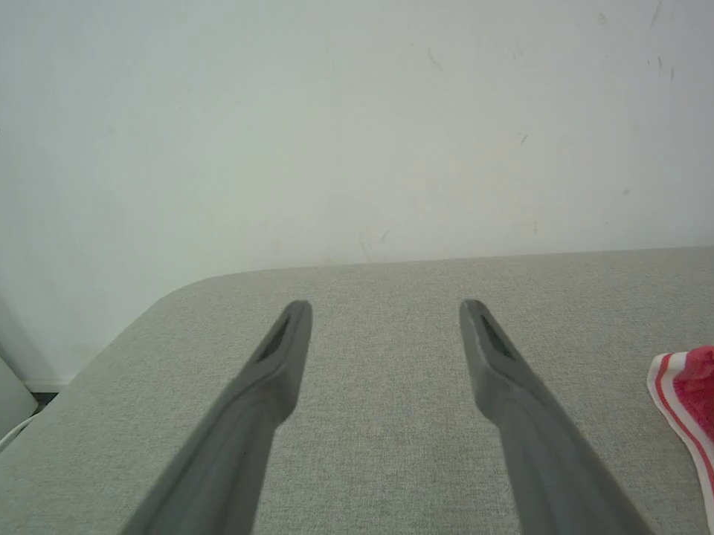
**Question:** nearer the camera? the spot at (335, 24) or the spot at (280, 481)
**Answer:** The spot at (280, 481)

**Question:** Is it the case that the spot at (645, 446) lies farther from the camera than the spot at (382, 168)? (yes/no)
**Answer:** No

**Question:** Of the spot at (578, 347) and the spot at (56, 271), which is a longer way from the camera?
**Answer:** The spot at (56, 271)

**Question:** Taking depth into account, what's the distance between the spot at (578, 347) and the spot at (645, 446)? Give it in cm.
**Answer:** 8.0cm

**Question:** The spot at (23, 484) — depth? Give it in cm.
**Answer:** 25.5cm

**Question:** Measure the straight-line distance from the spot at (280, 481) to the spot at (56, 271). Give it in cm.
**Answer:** 66.5cm

